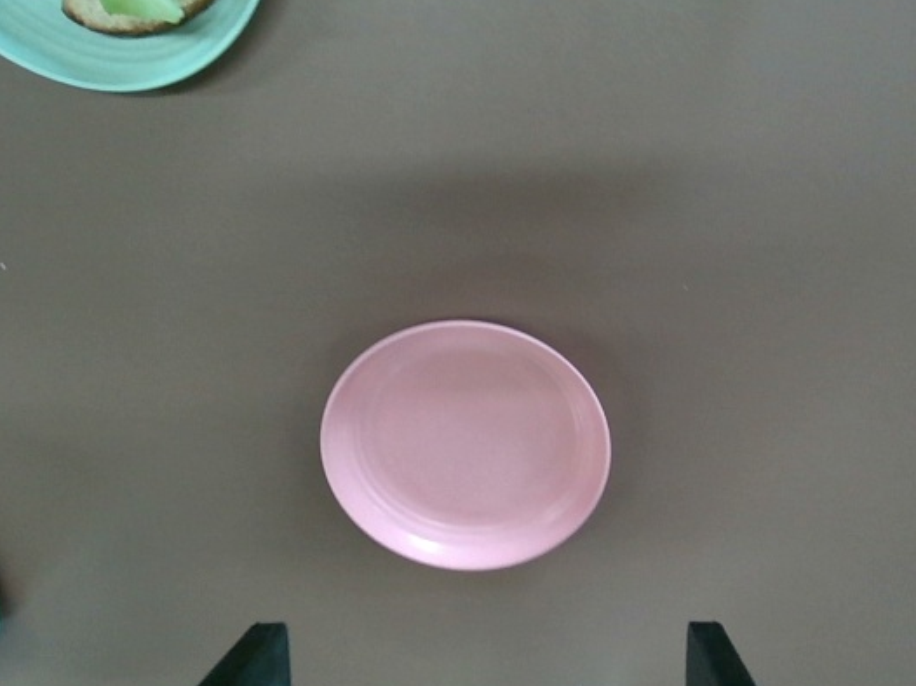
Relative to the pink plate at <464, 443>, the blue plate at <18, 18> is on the left in the image.
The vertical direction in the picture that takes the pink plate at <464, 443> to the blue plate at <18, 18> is up.
